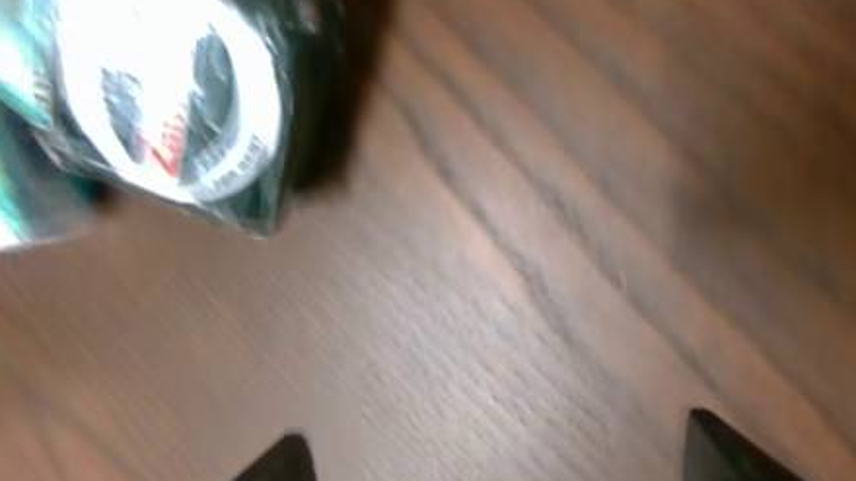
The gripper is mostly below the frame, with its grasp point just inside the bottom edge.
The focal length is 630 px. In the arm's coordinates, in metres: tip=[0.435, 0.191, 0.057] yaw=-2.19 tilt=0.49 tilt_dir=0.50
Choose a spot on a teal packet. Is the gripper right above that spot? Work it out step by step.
Teal packet: at (8, 201)
Going straight down, the gripper lands at: (600, 336)
Gap right in the image ≈ -0.191 m
Gap up in the image ≈ 0.022 m
Image right, in the arm's axes = (cos(yaw), sin(yaw)) = (cos(-2.19), sin(-2.19)) = (-0.580, -0.814)
Image up, in the arm's axes = (-sin(yaw), cos(yaw)) = (0.814, -0.580)
Move = gap right × image right + gap up × image up = -0.191 × (-0.580, -0.814) + 0.022 × (0.814, -0.580) = (0.129, 0.143) m
Target = tip + move = (0.435, 0.191) + (0.129, 0.143) = (0.564, 0.334) m
Distance to move = √(0.129² + 0.143²) = 0.193 m
Lined up (within 0.02 m)? 0.193 ≥ 0.02, so no
